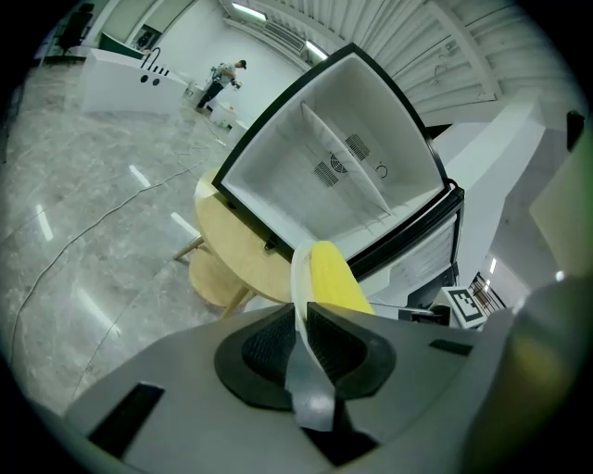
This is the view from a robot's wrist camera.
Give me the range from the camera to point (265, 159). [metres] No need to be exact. 0.41
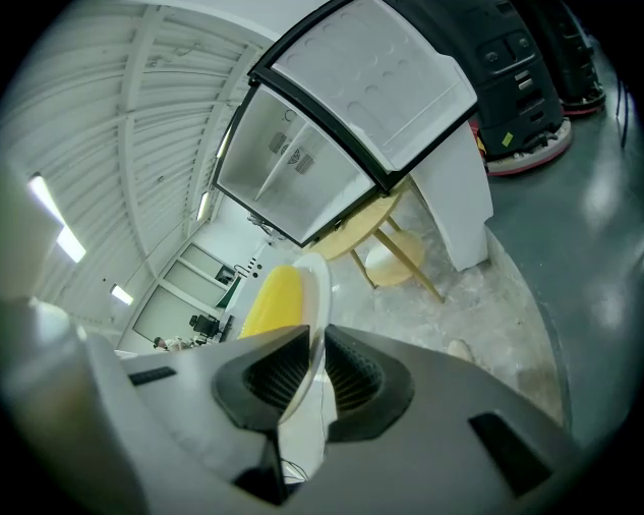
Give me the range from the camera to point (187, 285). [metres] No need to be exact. 3.88
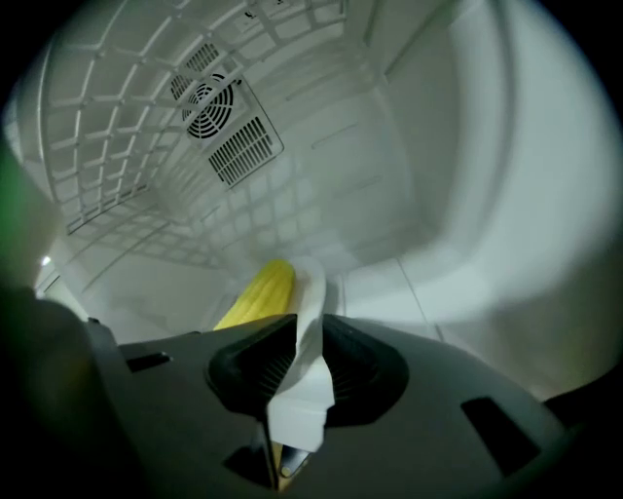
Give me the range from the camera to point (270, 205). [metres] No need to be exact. 0.19
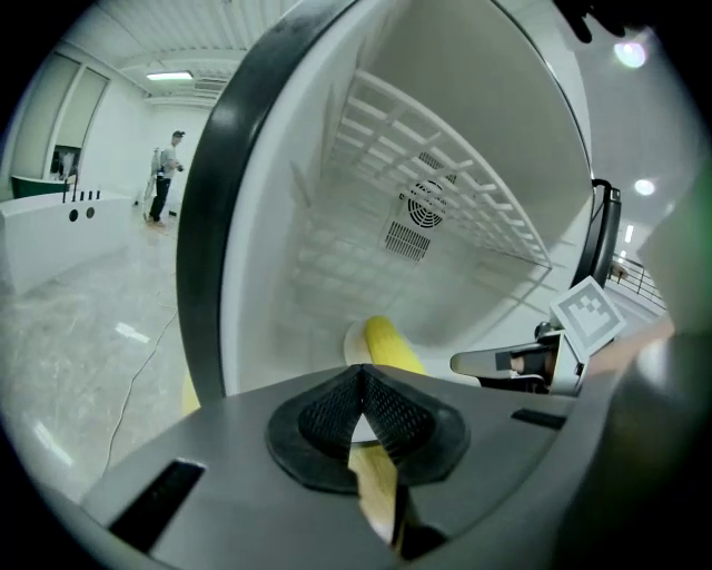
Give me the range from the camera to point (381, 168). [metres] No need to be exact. 0.18
